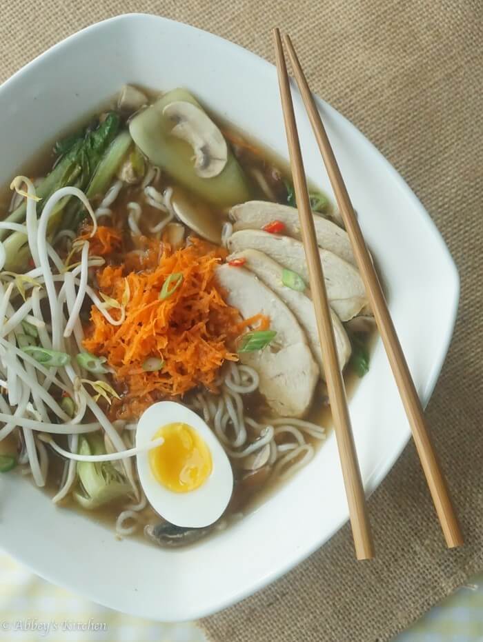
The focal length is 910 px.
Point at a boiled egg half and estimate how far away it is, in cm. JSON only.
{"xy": [183, 466], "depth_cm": 40.2}
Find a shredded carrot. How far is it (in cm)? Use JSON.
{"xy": [165, 324], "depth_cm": 38.9}
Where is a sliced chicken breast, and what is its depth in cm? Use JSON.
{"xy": [283, 351], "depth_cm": 41.3}
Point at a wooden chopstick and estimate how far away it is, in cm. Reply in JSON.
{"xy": [323, 327], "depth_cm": 36.3}
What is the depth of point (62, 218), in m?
0.41
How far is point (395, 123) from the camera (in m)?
0.42
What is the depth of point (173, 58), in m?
0.40
